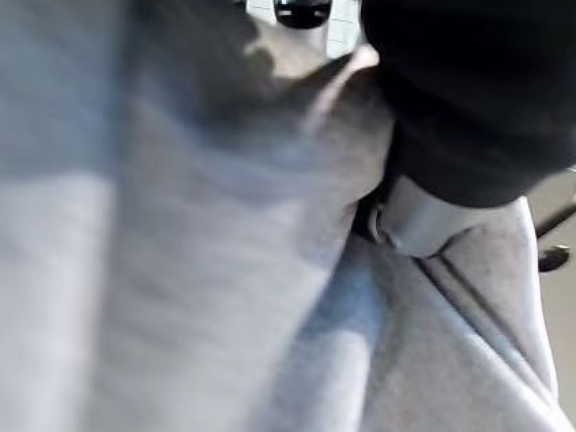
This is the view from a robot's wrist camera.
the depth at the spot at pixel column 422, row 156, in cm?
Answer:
7.7
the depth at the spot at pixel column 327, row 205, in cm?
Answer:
8.4
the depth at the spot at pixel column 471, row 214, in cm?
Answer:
8.3
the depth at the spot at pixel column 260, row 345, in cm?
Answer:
7.8
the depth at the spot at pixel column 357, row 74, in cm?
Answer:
8.2
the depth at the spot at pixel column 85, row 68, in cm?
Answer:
7.7
